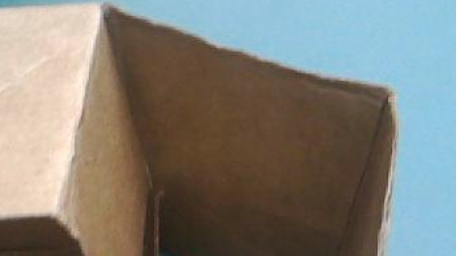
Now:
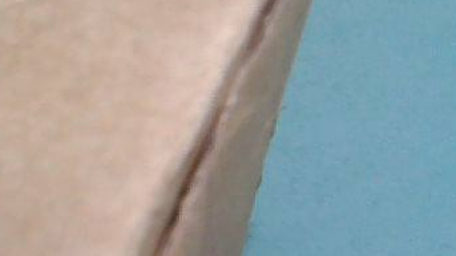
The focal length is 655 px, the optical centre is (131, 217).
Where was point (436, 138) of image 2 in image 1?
hidden
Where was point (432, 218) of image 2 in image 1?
hidden
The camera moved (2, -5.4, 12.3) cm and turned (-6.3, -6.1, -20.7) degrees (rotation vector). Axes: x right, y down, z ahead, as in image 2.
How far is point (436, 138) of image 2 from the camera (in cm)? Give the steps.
Same point in image 1: hidden, so can't triangulate
Depth ≈ 27.3 cm
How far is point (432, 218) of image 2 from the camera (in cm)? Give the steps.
Same point in image 1: hidden, so can't triangulate
Depth ≈ 26.4 cm
